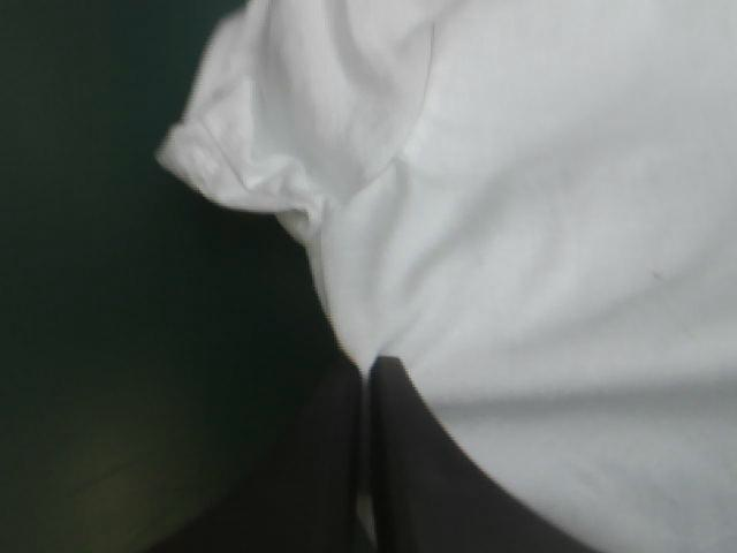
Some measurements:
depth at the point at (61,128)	24 cm
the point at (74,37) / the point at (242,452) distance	18 cm
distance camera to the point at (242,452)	23 cm
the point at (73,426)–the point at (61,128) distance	12 cm
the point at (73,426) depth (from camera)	22 cm
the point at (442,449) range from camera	8 cm
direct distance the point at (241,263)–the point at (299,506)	17 cm
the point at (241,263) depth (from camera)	23 cm
